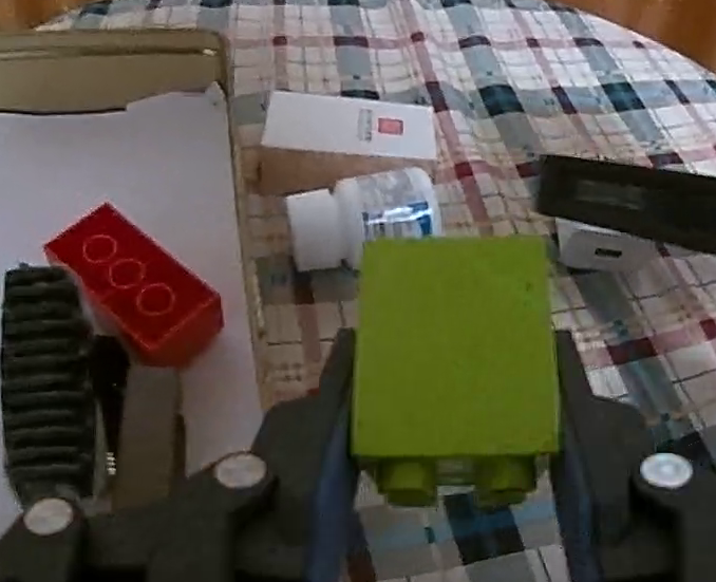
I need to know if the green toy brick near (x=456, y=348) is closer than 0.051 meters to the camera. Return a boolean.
false

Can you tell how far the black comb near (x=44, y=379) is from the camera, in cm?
Maybe 15.9 centimeters.

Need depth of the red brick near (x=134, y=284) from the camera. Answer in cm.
About 20.8 centimeters from the camera.

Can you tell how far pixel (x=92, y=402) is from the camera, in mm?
Looks like 164 millimeters.

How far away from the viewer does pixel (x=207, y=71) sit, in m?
Depth: 0.287 meters.

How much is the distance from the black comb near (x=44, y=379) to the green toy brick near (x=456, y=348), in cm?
11.8 centimeters or so.

